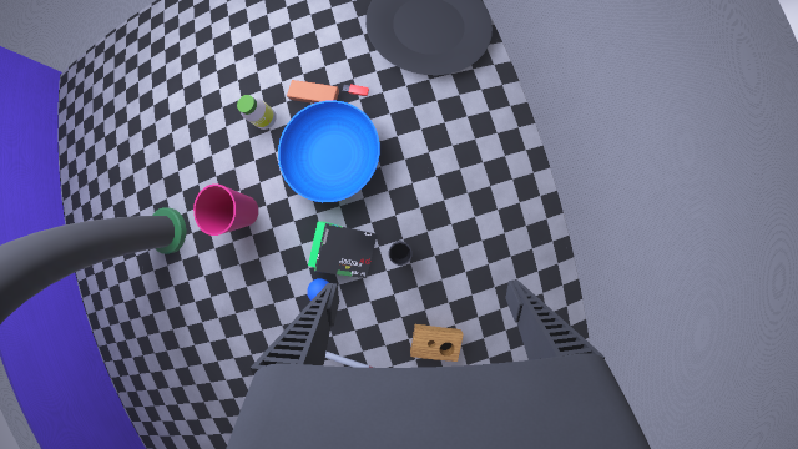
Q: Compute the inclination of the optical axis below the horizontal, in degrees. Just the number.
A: 89
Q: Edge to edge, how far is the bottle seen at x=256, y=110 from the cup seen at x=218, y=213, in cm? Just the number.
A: 12
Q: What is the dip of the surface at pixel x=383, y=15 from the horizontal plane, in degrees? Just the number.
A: 19
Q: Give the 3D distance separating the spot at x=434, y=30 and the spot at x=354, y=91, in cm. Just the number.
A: 19
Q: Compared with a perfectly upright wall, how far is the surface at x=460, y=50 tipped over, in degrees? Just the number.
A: 72
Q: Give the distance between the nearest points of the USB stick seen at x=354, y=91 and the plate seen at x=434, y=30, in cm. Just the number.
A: 6
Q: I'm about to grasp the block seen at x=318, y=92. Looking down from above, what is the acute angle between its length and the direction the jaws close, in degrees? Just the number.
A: 14
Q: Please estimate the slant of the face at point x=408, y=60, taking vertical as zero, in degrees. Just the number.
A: 71
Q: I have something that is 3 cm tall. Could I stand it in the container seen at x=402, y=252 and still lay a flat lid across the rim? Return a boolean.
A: True
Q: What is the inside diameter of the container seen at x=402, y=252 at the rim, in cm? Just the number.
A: 3
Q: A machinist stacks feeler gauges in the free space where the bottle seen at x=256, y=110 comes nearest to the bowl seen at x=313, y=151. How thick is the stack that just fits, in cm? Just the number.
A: 5
